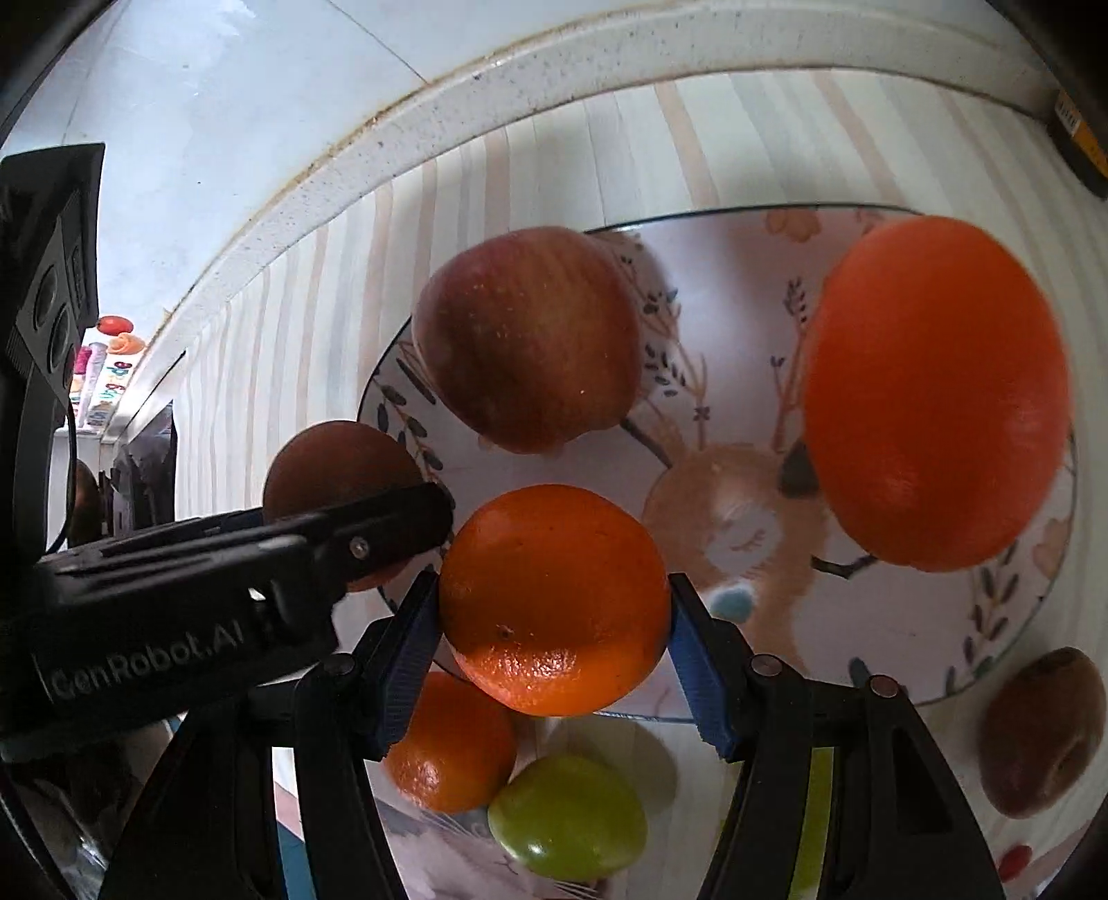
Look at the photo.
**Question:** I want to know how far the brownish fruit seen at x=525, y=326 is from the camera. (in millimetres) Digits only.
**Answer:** 96

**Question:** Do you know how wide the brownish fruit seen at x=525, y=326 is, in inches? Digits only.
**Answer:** 2.3

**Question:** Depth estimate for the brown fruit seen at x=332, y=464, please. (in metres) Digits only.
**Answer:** 0.105

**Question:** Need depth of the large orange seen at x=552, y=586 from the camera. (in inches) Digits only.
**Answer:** 3.5

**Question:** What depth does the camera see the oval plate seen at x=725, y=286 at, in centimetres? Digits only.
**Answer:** 12.7

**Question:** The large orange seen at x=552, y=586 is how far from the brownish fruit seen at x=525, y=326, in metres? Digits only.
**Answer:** 0.059

